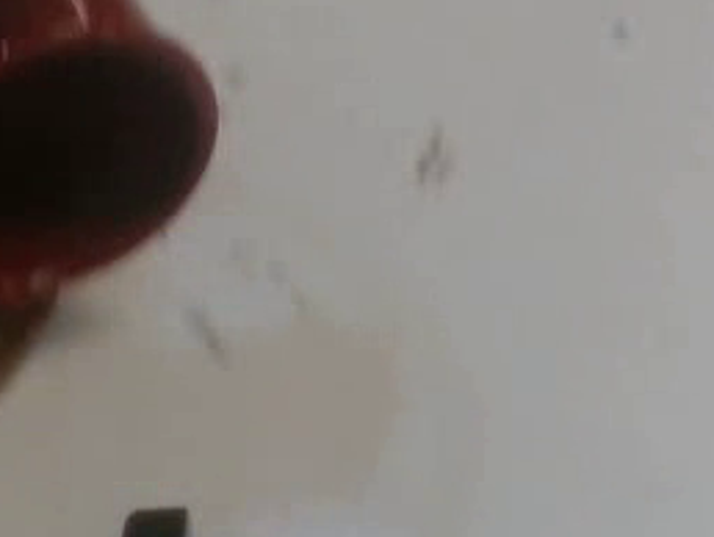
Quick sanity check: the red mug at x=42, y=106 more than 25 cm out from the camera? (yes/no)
yes

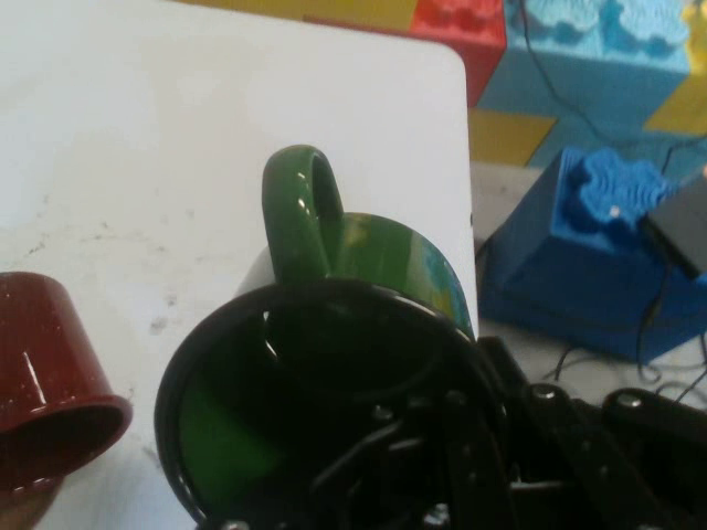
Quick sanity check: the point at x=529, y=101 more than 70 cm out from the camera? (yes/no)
yes

